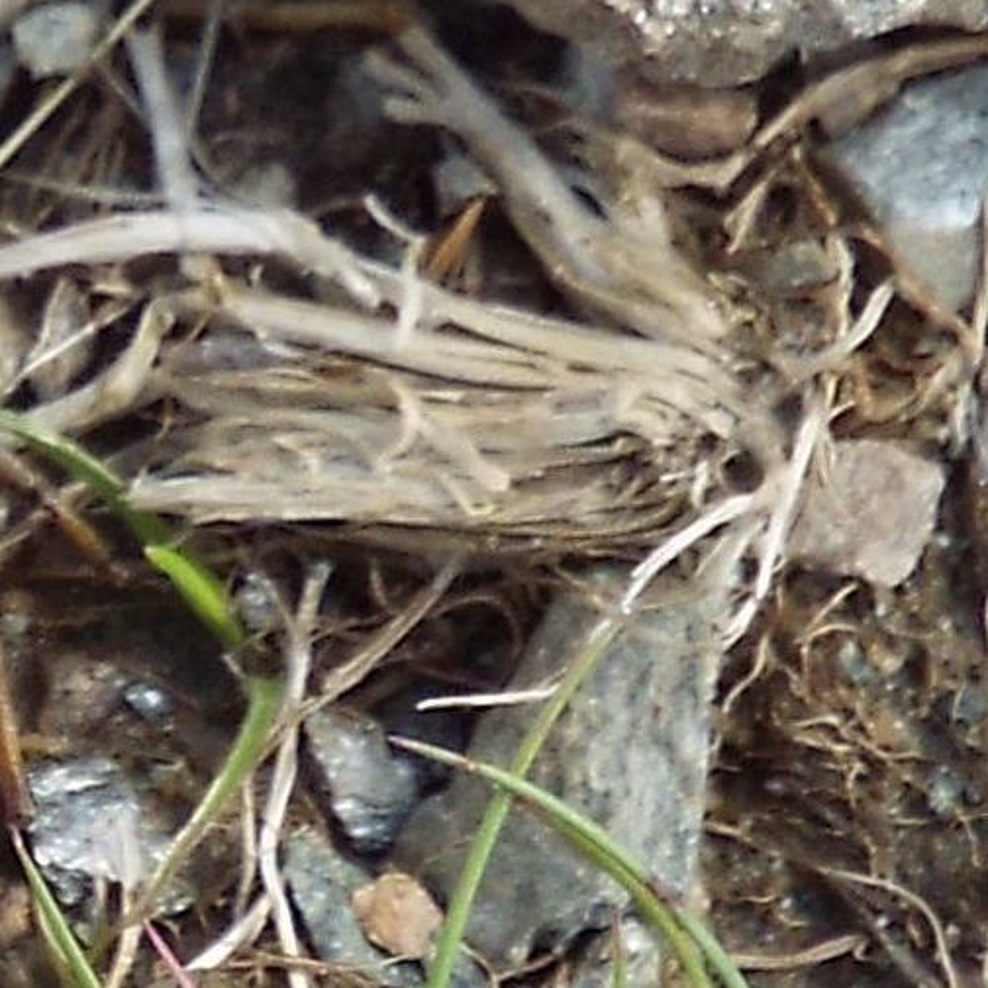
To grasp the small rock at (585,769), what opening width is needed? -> Looks like 7 millimetres.
